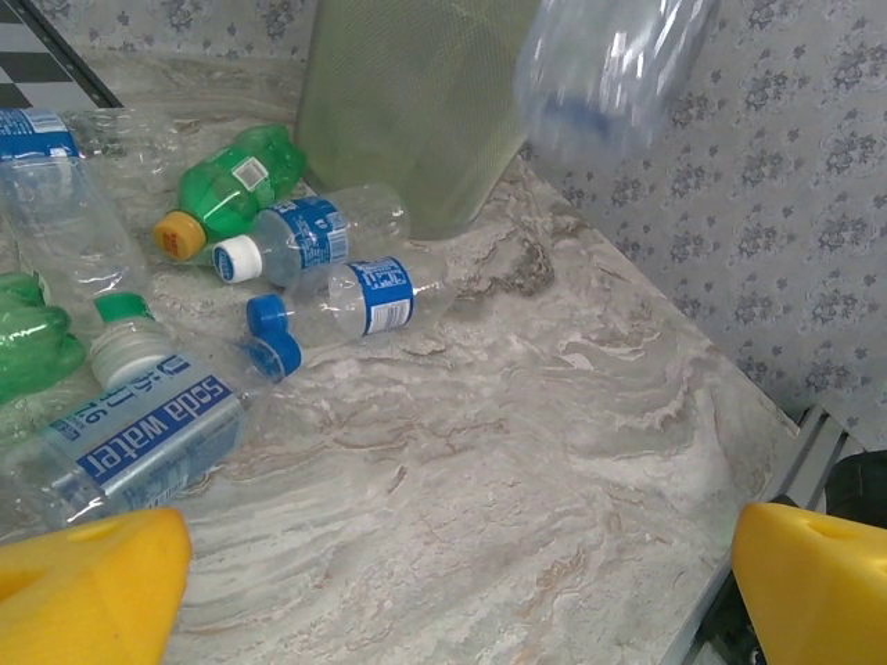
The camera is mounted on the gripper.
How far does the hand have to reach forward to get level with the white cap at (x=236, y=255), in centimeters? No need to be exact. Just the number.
29
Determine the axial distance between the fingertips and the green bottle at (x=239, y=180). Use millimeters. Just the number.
337
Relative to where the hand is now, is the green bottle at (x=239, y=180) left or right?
left
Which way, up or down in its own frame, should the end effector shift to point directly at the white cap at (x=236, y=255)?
down
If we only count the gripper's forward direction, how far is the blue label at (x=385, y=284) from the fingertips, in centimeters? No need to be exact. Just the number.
30
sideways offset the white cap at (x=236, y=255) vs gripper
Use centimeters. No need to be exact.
15 to the left
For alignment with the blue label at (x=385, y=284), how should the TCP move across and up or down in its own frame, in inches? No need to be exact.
2 to the left and 3 down
